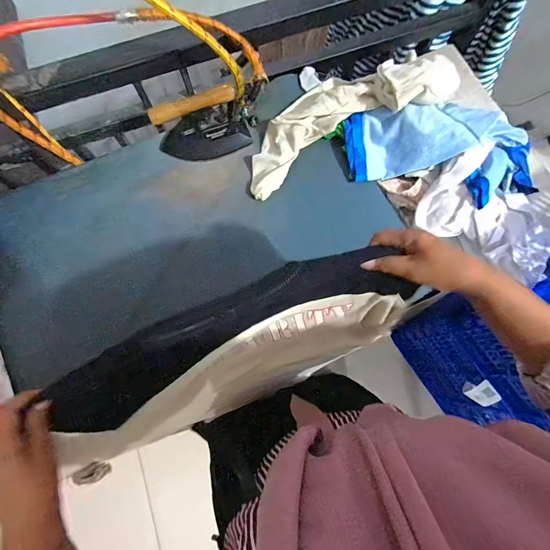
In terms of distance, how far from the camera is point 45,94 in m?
0.592

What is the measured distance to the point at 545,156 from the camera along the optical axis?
1.679 metres

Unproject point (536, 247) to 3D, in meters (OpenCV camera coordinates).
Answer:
(0.528, -0.055, 0.633)

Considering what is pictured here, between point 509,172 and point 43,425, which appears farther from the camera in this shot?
point 509,172

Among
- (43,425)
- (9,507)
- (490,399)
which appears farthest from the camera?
(490,399)

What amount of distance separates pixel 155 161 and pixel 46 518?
2.055 ft

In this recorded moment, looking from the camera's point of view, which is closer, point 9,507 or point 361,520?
point 361,520

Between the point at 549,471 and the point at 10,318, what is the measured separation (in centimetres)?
77.2

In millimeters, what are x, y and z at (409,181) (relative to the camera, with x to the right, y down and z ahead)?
(274, -192, 639)

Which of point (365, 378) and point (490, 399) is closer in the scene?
point (490, 399)

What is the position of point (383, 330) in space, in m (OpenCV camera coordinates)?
(0.193, 0.099, 0.557)

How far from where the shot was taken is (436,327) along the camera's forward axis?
101.3cm

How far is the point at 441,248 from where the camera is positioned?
329mm

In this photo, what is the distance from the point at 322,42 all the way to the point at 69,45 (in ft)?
3.038

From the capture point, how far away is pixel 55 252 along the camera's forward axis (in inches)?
24.65

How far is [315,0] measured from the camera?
42.30 inches

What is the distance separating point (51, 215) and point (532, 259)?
38.73 inches

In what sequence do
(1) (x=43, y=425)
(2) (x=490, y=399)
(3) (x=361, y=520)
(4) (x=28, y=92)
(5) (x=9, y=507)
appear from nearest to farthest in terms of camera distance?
(3) (x=361, y=520) < (5) (x=9, y=507) < (1) (x=43, y=425) < (4) (x=28, y=92) < (2) (x=490, y=399)

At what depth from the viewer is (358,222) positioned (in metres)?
0.612

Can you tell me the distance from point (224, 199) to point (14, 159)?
1.728 ft

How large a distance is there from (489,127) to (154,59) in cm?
67.3

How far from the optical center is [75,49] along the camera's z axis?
22.89 inches

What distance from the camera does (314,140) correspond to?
2.203 ft
